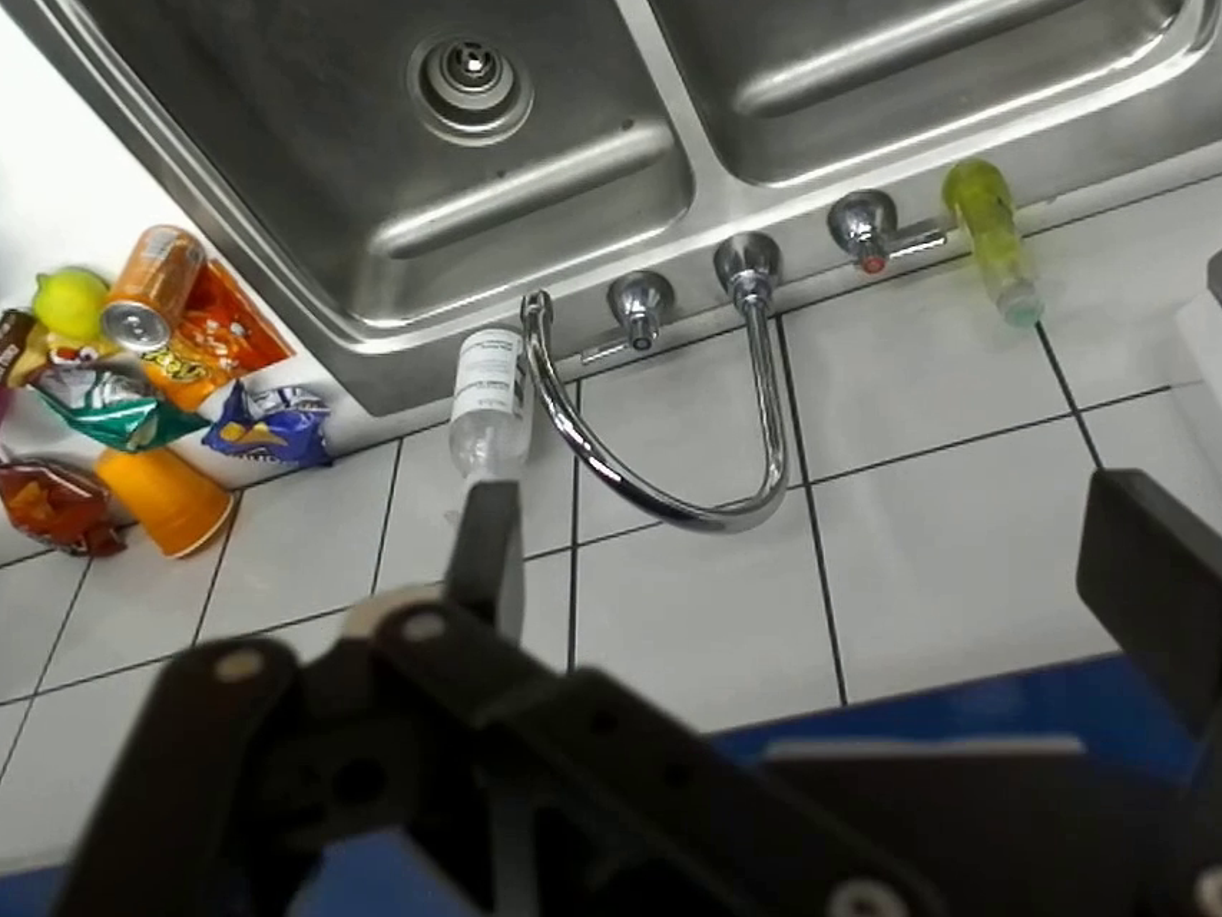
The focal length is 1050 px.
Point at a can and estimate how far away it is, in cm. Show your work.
Position in the image: (146, 300)
Endpoints: (121, 272), (185, 304)
Size in pixels = sqrt((185 - 121)**2 + (304 - 272)**2) = 72 px
Physical size ~ 6.0 cm
Distance = focal length * physical size / size in pixels = 1050 * 6.0 / 72 = 87.5 cm
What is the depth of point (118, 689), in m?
0.974
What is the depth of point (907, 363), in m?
0.840
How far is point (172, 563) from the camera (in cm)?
107.0
